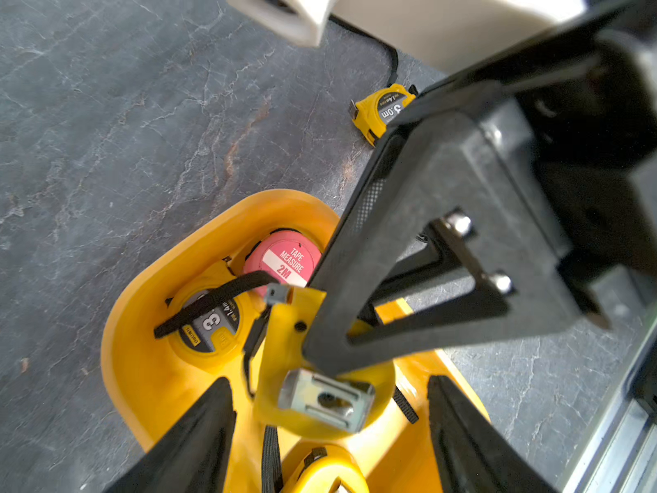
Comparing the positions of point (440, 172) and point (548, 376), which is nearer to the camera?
point (440, 172)

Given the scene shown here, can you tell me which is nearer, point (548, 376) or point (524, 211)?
point (524, 211)

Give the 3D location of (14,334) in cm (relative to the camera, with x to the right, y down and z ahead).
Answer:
(-22.5, 5.9, 19.9)

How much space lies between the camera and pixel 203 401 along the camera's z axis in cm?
8.2

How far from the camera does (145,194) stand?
0.233 m

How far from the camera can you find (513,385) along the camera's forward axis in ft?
0.859

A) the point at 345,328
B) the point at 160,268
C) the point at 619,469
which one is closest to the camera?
the point at 345,328

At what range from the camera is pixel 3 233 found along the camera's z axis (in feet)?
0.683

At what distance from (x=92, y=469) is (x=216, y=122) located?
0.875ft

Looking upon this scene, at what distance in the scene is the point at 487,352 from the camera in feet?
0.862

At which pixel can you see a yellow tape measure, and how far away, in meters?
(296, 341), 0.097 meters

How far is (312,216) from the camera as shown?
0.659 ft

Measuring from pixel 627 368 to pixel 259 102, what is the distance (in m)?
0.454

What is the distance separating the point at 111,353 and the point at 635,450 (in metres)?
0.452

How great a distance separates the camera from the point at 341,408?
9.6 cm

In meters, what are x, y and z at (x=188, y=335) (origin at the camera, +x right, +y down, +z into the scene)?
(-0.094, 0.056, 0.187)

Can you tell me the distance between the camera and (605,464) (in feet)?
0.868

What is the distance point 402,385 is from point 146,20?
0.398 metres
